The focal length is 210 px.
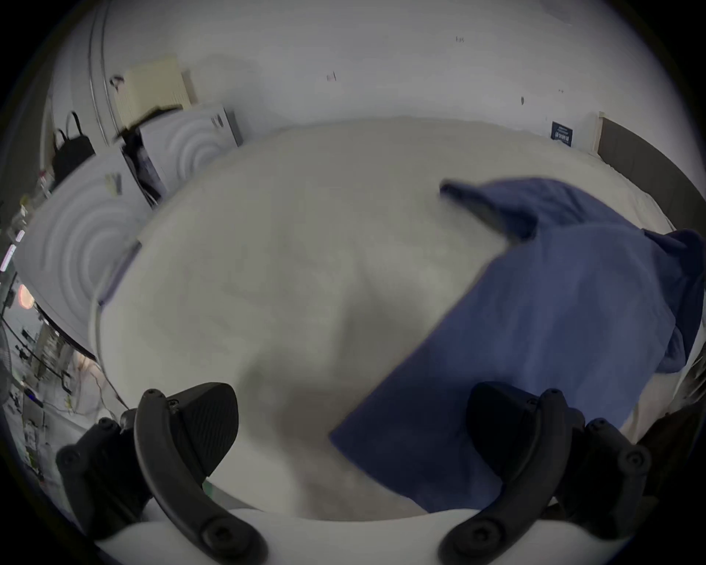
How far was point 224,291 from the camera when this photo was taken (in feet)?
0.425

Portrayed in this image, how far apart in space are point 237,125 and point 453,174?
139.9 centimetres

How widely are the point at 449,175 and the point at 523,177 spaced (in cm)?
11.9

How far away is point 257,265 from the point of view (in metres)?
0.138

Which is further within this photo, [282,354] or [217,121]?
[217,121]

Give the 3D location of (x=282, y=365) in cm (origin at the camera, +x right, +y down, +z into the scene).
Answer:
(-3.6, 4.2, 9.7)

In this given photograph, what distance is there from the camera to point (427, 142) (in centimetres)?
25.5

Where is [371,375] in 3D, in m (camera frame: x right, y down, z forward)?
(0.009, 0.043, 0.091)

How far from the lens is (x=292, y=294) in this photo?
12.1 cm

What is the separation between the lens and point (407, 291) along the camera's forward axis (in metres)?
0.115

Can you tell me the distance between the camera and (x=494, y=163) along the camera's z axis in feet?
0.695

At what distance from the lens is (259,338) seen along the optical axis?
0.106 m

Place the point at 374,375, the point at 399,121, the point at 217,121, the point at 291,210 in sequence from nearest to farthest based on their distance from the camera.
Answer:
the point at 374,375 → the point at 291,210 → the point at 399,121 → the point at 217,121

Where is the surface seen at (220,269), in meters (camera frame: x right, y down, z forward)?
(-0.105, -0.011, 0.143)

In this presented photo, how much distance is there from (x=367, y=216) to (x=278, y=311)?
0.096 metres

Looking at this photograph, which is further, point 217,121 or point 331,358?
point 217,121

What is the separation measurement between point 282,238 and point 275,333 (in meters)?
0.076

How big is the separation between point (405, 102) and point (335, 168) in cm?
96.4

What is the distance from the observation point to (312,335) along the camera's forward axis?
0.105m

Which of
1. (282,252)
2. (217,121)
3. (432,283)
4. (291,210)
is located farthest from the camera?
(217,121)

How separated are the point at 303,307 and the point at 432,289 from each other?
0.074 metres

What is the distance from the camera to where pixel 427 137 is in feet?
0.894

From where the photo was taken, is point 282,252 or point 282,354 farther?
point 282,252
